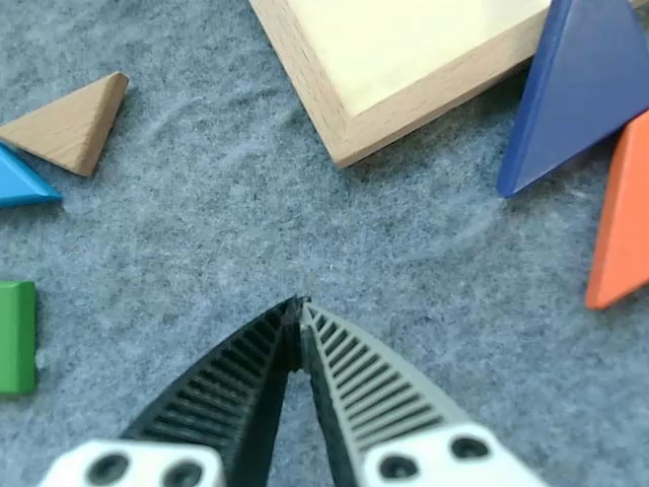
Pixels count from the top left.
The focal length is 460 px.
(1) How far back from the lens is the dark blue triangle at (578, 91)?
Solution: 11.3 cm
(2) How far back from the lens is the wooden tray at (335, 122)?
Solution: 12.9 cm
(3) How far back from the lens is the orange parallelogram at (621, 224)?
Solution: 11.2 cm
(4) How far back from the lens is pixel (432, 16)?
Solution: 13.1 cm
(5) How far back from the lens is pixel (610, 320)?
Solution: 12.0 cm
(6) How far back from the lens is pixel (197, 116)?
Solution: 14.4 cm
